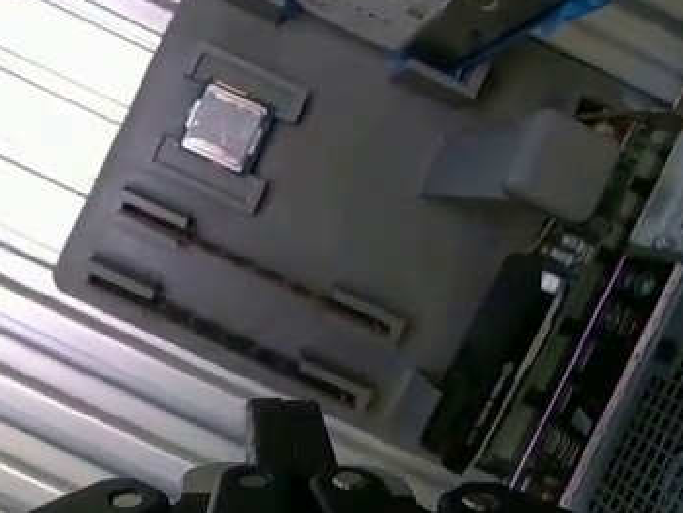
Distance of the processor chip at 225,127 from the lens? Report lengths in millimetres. 359 mm
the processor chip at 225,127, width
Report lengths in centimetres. 3.5 cm
